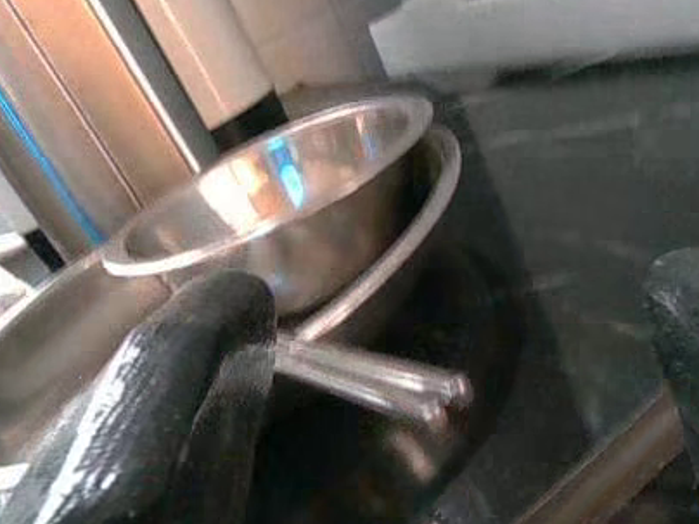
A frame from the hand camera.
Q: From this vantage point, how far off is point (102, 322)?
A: 27.4 centimetres.
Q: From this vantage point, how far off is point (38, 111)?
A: 33.2 centimetres.
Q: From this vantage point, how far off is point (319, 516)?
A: 15.1 centimetres.
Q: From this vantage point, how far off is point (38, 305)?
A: 27.7 centimetres.
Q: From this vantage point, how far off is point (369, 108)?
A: 23.7 centimetres.
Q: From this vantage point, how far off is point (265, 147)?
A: 26.7 centimetres.
